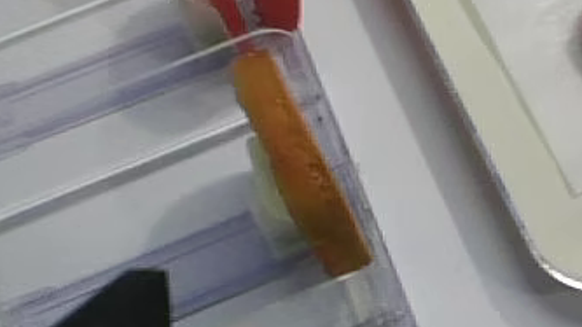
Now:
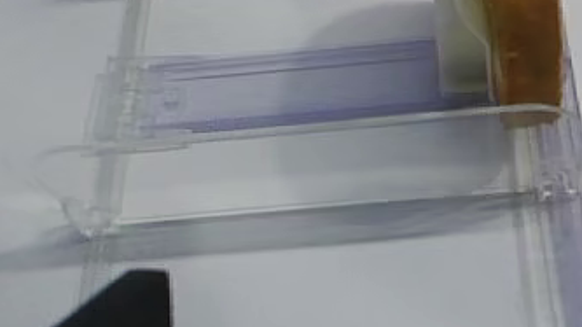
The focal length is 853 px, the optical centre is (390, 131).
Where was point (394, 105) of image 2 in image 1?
[238, 278]
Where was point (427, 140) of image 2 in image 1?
[274, 301]
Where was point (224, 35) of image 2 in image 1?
[71, 255]
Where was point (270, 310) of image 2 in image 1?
out of view
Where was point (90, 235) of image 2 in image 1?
out of view
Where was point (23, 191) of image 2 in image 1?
out of view
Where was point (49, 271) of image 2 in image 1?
out of view
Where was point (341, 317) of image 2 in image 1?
out of view
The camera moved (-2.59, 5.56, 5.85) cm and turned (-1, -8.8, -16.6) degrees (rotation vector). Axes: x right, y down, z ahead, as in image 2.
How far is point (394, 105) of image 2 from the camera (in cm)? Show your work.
Match in image 1: (238, 278)
Lens distortion: small
Without the rotation = (238, 278) rotated by (1, 8.8, 16.6) degrees = (336, 230)
Shift in y = 230 − 105 = 125 px
Pixels from centre = 230 − 131 = 99 px
Depth = (focal length × move down − pixels from centre × move ahead) / shift = (853 × 5.56 − 99 × 5.85) / 125 = (4742.68 − 579.15) / 125 = 4163.53 / 125 = 33.3 cm
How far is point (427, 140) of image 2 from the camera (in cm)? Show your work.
Match in image 1: (274, 301)
Lens distortion: small
Without the rotation = (274, 301) rotated by (1, 8.8, 16.6) degrees = (363, 263)
Shift in y = 263 − 140 = 123 px
Pixels from centre = 263 − 131 = 132 px
Depth = (focal length × move down − pixels from centre × move ahead) / shift = (853 × 5.56 − 132 × 5.85) / 123 = (4742.68 − 772.2) / 123 = 3970.48 / 123 = 32.3 cm
